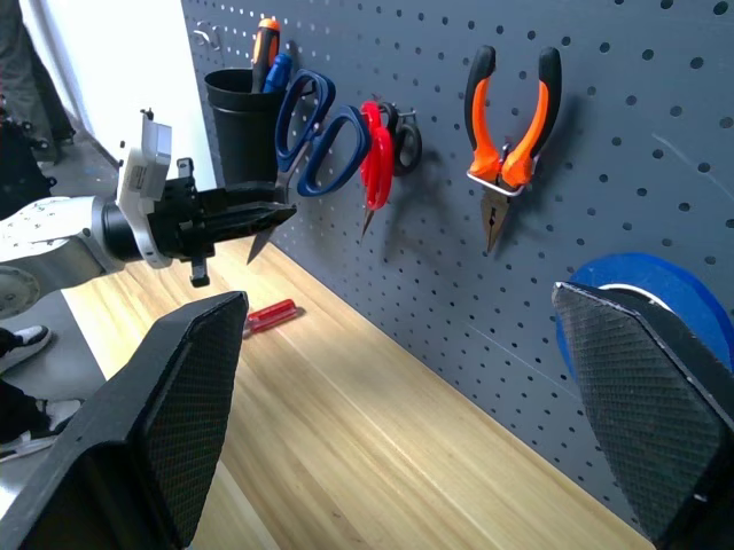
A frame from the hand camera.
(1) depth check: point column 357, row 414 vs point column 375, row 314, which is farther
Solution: Point column 375, row 314
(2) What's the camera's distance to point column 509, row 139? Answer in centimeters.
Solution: 32.7 cm
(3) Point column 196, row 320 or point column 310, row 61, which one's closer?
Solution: Point column 196, row 320
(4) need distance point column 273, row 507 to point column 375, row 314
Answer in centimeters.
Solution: 25.7 cm
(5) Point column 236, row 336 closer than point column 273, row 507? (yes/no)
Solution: Yes
